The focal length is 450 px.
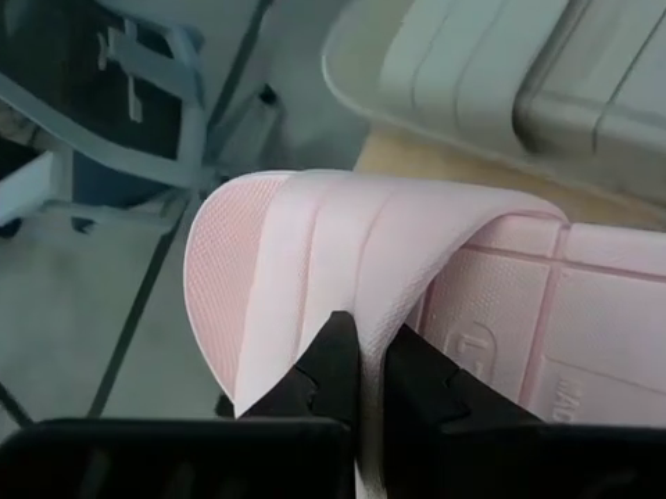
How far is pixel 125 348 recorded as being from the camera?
1744 millimetres

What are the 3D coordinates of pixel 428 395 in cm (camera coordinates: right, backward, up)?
(1.4, -6.5, -2.1)

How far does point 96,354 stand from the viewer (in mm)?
1820

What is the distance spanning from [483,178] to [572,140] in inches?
2.76

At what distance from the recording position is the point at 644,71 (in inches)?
6.06

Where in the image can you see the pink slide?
(457, 300)

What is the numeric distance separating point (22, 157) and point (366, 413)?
3.165 meters

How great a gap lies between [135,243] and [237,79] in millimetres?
793

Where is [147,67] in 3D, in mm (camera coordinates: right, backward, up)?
(-479, -1149, 471)

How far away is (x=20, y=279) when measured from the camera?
2.242 m

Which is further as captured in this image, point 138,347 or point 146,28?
point 138,347

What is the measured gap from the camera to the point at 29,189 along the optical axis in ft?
3.351

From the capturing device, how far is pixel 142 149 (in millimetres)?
1116

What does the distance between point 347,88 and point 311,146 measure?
4.246 feet

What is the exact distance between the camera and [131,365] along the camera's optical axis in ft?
5.599

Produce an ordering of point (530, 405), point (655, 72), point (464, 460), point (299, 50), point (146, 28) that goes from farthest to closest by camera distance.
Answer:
point (299, 50)
point (146, 28)
point (655, 72)
point (530, 405)
point (464, 460)

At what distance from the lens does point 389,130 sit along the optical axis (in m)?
0.265

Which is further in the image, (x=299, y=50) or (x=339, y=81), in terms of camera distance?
(x=299, y=50)
